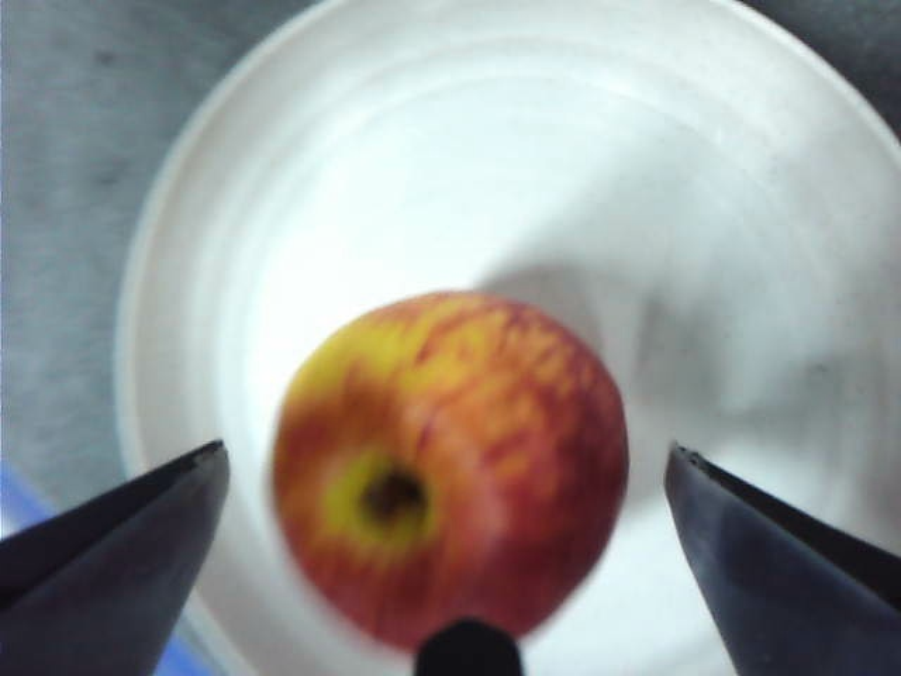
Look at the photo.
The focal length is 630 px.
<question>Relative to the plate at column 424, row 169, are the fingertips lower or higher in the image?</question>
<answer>The fingertips are lower in the image.</answer>
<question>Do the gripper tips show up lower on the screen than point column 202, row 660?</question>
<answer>No.</answer>
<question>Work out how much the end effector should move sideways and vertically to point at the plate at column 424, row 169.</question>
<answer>Move 1.0 centimeters left and 5.3 centimeters up to align with the plate at column 424, row 169.</answer>
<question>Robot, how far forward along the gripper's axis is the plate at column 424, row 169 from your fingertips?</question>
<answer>I'd say 5.8 centimeters.</answer>
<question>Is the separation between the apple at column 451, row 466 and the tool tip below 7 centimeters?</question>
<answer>Yes.</answer>
